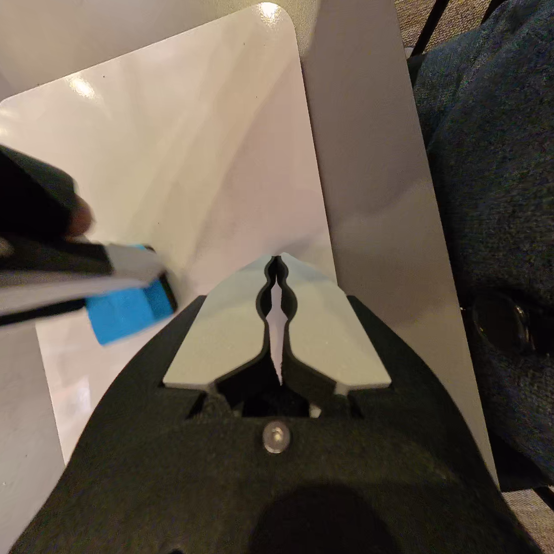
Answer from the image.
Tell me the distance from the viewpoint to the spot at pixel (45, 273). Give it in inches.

2.8

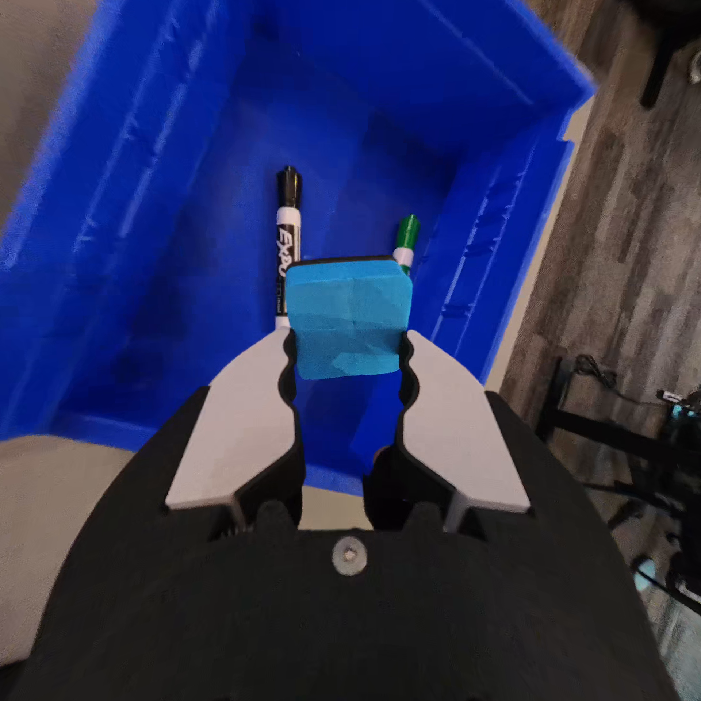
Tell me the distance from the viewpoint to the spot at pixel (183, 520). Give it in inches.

2.3

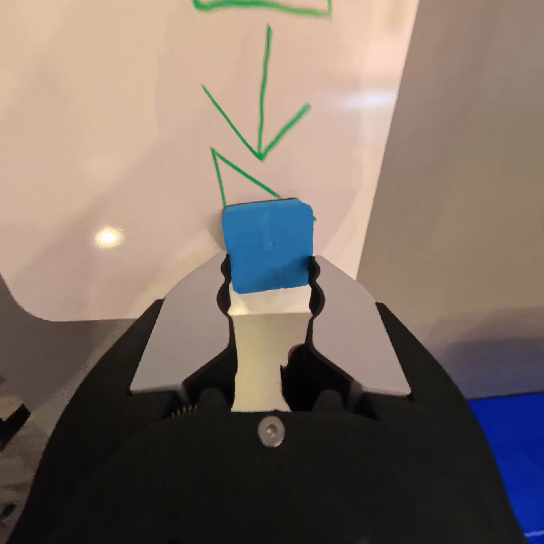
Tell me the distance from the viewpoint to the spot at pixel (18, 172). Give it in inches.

4.6

